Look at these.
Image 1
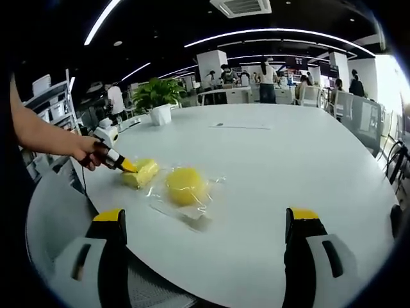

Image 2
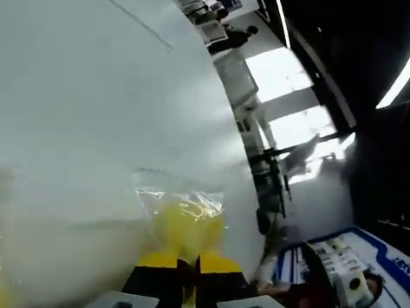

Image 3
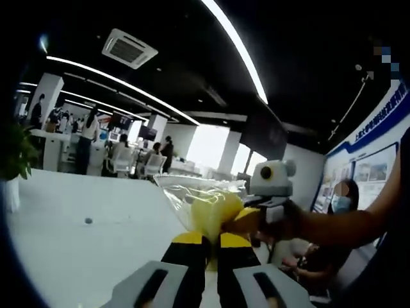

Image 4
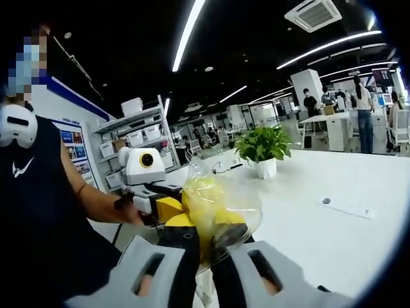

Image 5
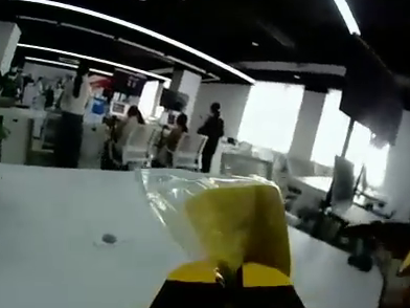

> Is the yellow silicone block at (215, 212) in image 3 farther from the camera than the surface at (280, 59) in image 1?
No
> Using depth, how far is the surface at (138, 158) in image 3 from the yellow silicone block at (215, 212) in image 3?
Approx. 305 centimetres
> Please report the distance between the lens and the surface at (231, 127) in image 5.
Approx. 431 centimetres
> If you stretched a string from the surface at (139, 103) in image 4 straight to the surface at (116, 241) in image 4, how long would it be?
Approx. 246 centimetres
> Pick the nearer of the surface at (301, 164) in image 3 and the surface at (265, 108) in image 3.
The surface at (265, 108) in image 3
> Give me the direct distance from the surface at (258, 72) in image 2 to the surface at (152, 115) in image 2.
Approx. 362 centimetres
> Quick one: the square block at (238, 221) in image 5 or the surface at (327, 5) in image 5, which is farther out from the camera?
The surface at (327, 5) in image 5
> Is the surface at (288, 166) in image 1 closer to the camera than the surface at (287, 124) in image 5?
Yes
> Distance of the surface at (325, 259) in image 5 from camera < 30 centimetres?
No
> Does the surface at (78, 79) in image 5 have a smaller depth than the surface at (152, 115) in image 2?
No
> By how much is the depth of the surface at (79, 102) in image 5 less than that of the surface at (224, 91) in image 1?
98 centimetres
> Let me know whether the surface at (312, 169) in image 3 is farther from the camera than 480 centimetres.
No
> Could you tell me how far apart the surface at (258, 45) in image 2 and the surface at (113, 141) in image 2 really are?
Approx. 416 centimetres
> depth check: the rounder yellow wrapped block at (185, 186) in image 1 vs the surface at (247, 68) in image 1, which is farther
The surface at (247, 68) in image 1
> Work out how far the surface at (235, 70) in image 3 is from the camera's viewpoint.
Approx. 179 centimetres
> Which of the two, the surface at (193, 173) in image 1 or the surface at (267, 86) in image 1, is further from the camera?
The surface at (267, 86) in image 1
